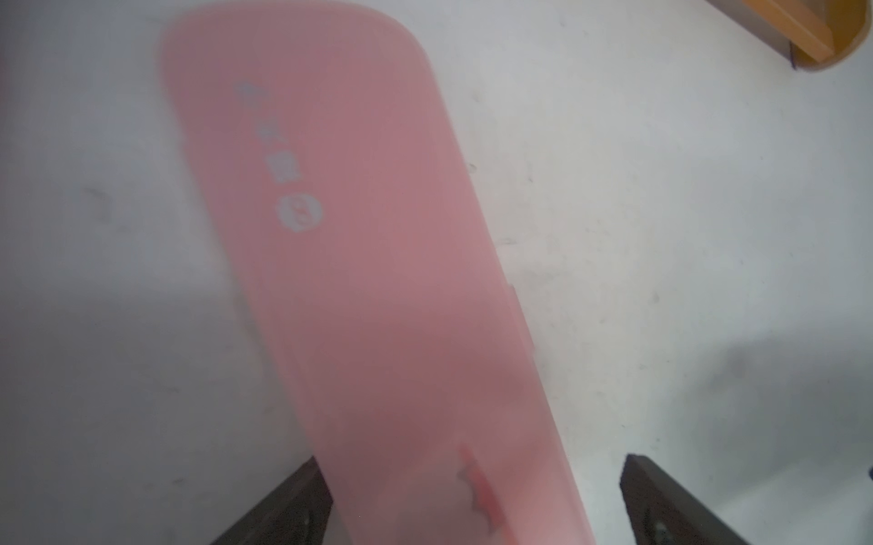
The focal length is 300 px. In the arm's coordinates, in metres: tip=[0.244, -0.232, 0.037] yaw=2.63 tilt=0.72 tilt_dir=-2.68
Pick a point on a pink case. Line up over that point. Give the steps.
Pink case: at (325, 160)
Spot straight below the gripper: (438, 442)
Offset right in the image ≈ -0.042 m
Offset up in the image ≈ 0.089 m
Image right, in the arm's axes = (cos(yaw), sin(yaw)) = (cos(2.63), sin(2.63)) = (-0.872, 0.490)
Image up, in the arm's axes = (-sin(yaw), cos(yaw)) = (-0.490, -0.872)
Move = offset right × image right + offset up × image up = -0.042 × (-0.872, 0.490) + 0.089 × (-0.490, -0.872) = (-0.007, -0.098) m
Goal = tip + move = (0.244, -0.232) + (-0.007, -0.098) = (0.237, -0.330) m
Distance to move = √((-0.007)² + (-0.098)²) = 0.098 m
Lined up already (within 0.02 m)? 0.098 ≥ 0.02, so no
